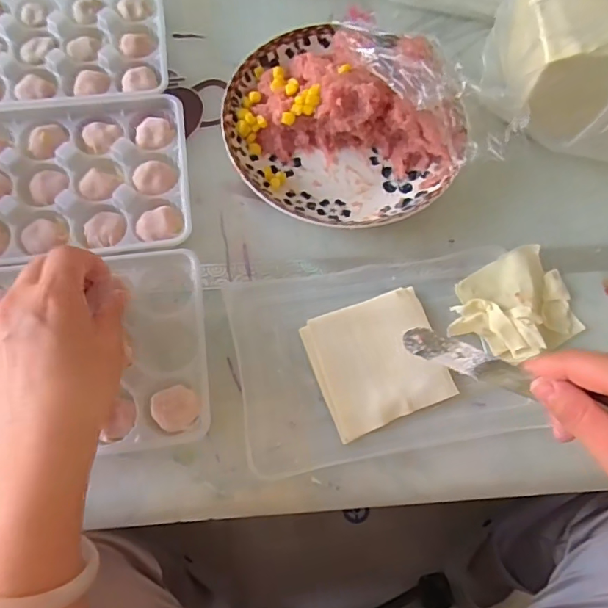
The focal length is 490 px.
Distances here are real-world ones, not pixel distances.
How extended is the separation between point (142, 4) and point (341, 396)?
1.304 feet

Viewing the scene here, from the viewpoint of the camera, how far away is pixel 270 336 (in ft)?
1.192

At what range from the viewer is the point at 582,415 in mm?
255

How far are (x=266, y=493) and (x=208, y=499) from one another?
39mm

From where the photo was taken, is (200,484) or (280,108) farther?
(280,108)

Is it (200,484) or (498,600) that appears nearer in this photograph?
(200,484)

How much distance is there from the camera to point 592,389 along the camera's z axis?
0.254 metres

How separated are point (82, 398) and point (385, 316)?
0.697 feet

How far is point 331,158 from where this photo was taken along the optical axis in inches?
16.27

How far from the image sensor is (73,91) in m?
0.418

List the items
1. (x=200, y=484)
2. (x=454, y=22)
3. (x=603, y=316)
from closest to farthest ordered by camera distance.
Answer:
(x=200, y=484)
(x=603, y=316)
(x=454, y=22)

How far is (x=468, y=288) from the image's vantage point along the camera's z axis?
386 mm

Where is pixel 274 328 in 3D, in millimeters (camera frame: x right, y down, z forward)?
(-22, 19, 366)

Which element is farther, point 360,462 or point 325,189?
point 325,189

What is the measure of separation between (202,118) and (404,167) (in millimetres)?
184

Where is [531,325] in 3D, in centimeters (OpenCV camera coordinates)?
(16.9, 1.6, 36.2)

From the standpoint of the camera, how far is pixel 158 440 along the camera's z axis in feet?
1.055

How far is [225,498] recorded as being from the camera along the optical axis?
327 millimetres

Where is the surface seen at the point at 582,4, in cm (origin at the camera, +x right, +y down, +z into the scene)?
(20.6, -22.1, 35.9)

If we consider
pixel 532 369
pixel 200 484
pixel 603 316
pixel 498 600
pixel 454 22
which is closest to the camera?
pixel 532 369

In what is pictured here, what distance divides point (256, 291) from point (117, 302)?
3.92 inches

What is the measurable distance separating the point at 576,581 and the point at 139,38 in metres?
0.611

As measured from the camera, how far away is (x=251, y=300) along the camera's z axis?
367 mm
